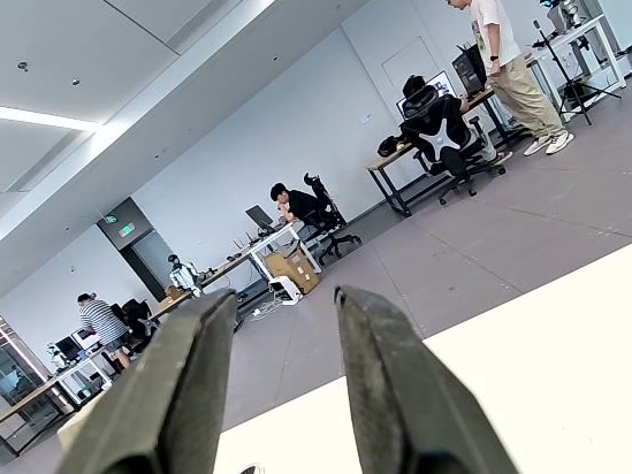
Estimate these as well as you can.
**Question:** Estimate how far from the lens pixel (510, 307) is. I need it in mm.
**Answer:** roughly 412 mm

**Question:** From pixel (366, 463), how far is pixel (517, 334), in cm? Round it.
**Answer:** roughly 37 cm

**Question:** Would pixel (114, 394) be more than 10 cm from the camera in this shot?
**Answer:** no

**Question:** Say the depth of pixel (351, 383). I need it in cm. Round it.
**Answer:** roughly 8 cm

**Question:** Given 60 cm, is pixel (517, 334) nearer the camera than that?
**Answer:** yes

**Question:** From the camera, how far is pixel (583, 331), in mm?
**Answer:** roughly 332 mm

